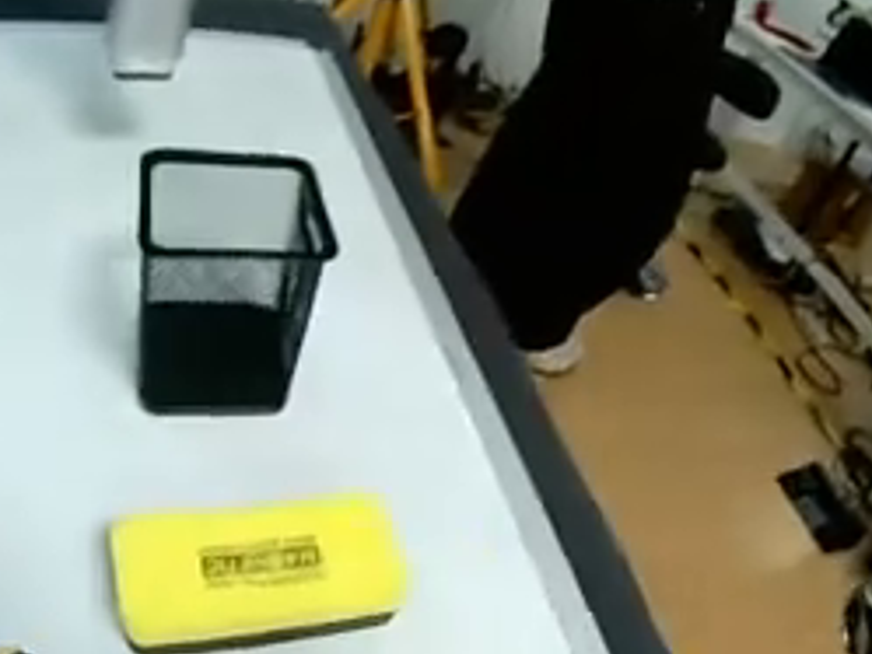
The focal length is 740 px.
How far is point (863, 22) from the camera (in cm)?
181.5
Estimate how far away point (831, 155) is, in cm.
292.0
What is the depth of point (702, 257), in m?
2.42
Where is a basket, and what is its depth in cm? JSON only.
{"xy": [236, 281], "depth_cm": 28.0}
